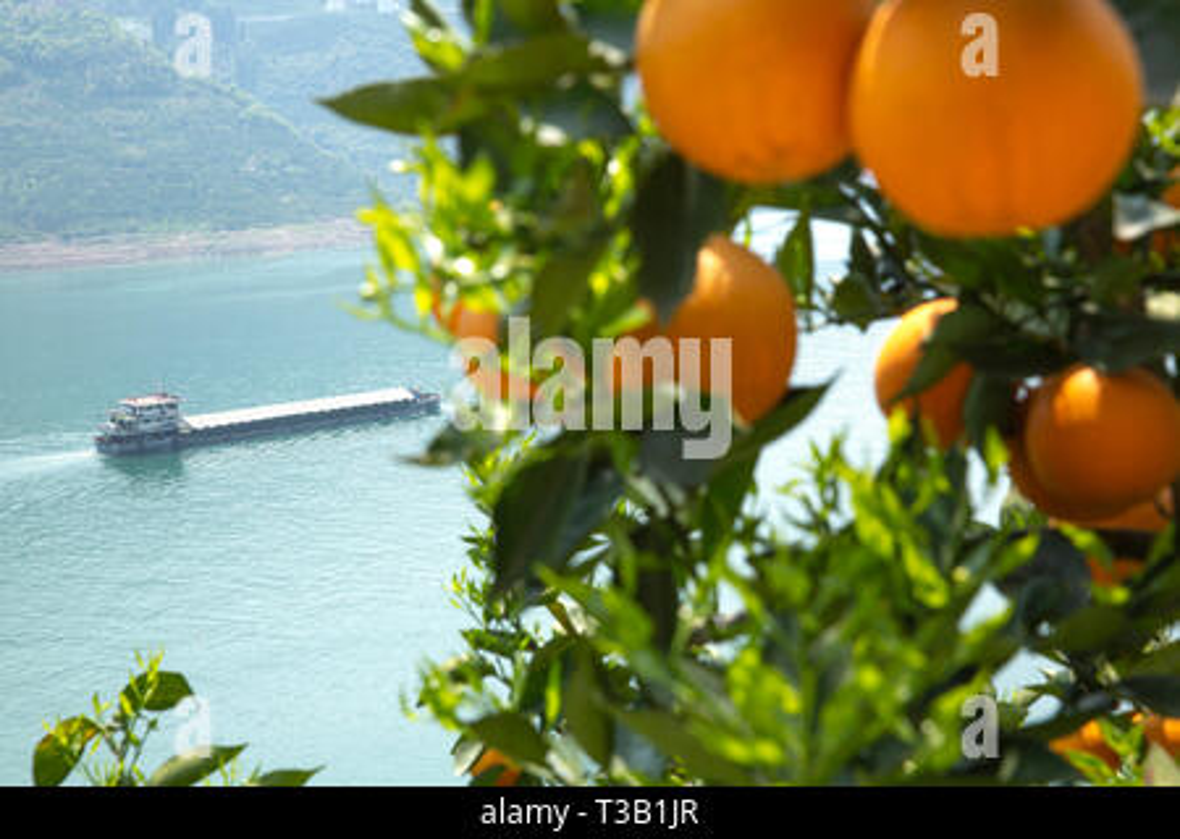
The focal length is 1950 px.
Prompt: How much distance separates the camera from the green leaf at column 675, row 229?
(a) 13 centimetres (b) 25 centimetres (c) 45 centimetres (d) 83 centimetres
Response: d

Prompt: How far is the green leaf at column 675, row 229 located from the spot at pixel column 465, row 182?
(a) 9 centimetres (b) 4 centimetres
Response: a

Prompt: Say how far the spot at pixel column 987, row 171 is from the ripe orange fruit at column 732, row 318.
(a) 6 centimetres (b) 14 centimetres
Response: b

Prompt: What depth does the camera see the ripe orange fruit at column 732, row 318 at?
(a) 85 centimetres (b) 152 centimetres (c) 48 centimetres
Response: a

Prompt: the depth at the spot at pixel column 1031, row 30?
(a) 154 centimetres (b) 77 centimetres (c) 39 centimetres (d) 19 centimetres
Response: b

